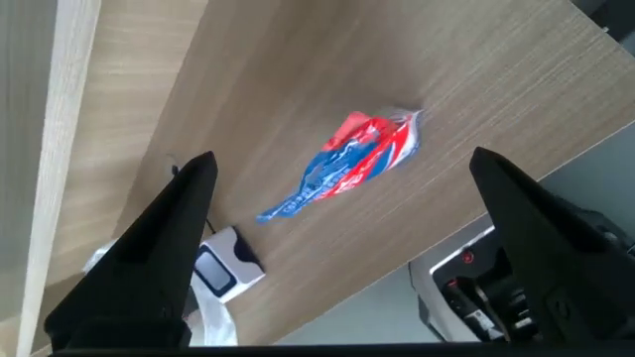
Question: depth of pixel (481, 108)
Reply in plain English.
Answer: The z-distance from the camera to pixel (481, 108) is 33.8 cm.

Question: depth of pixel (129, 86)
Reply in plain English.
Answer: The z-distance from the camera to pixel (129, 86) is 52.5 cm.

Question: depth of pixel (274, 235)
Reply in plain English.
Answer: The z-distance from the camera to pixel (274, 235) is 55.2 cm.

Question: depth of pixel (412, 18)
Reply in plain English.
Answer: The z-distance from the camera to pixel (412, 18) is 35.2 cm.

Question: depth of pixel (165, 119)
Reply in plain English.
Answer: The z-distance from the camera to pixel (165, 119) is 63.8 cm.

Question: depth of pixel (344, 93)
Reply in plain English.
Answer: The z-distance from the camera to pixel (344, 93) is 41.7 cm.

